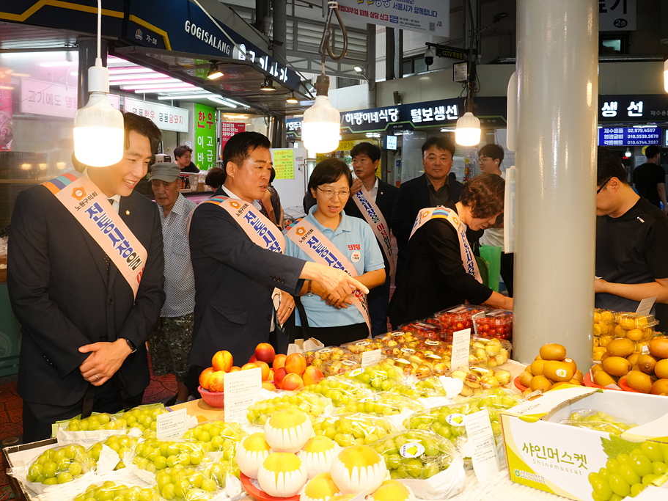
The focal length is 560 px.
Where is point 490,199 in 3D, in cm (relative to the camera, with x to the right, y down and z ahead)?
(86, -28, 309)

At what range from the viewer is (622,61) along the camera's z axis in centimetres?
1157

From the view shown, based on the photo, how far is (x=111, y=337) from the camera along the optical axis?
2.33 m

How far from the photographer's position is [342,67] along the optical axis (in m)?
18.2

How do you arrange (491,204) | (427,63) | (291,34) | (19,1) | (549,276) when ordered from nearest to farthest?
(549,276) < (491,204) < (19,1) < (427,63) < (291,34)

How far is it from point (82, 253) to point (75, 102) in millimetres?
3569

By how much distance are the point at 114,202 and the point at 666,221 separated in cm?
275

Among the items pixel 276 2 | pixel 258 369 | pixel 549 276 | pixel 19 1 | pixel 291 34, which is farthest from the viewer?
pixel 291 34

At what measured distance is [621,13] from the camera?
36.6 feet

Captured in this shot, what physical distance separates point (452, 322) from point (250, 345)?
3.23ft

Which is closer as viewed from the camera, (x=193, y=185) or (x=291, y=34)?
(x=193, y=185)

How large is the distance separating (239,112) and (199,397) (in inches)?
340

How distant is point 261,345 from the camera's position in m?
2.38

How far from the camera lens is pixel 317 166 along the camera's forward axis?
3400mm

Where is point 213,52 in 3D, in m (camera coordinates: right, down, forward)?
(-1.29, -2.10, 5.97)

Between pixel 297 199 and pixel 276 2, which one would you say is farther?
pixel 276 2

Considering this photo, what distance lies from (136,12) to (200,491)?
443 centimetres

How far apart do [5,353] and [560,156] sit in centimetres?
484

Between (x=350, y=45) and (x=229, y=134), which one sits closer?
(x=229, y=134)

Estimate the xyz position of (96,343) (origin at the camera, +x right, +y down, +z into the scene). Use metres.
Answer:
(-0.95, 0.37, 2.23)

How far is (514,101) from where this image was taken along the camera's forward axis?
250cm

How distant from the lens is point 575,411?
1668 millimetres

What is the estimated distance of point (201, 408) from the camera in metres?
2.06
